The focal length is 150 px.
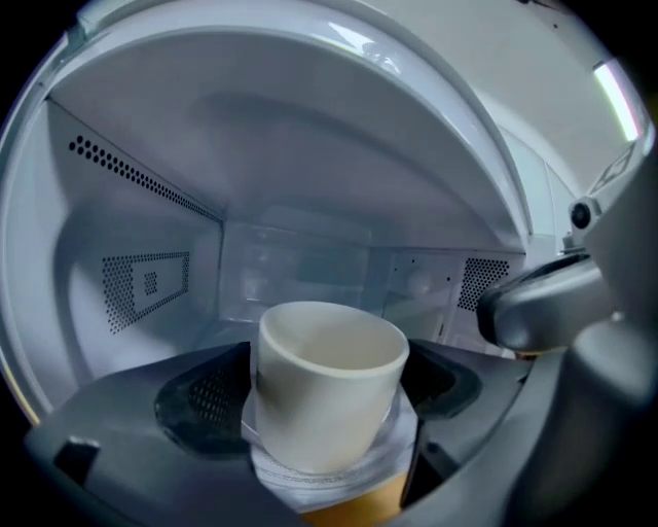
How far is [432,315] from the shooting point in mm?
177

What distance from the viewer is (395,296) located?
24.6 cm

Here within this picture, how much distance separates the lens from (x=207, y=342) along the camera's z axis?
17.8cm

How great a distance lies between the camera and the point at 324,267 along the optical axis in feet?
1.00

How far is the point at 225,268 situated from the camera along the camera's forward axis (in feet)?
0.81

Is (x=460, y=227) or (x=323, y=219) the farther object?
(x=323, y=219)

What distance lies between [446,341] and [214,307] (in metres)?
0.35

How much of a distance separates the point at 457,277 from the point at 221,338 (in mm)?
340

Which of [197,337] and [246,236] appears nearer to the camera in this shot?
[197,337]

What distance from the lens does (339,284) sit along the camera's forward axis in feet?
1.05

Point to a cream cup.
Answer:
(329,381)

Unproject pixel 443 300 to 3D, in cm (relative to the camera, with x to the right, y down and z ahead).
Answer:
(14.2, 4.4, 16.5)

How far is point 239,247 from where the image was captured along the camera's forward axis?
0.25 meters

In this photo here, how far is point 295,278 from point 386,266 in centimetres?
17.1

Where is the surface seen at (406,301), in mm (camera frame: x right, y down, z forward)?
(119, 56, 222)

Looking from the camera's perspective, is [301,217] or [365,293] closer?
[301,217]

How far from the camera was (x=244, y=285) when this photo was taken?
26.4cm

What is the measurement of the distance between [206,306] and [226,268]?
74 mm
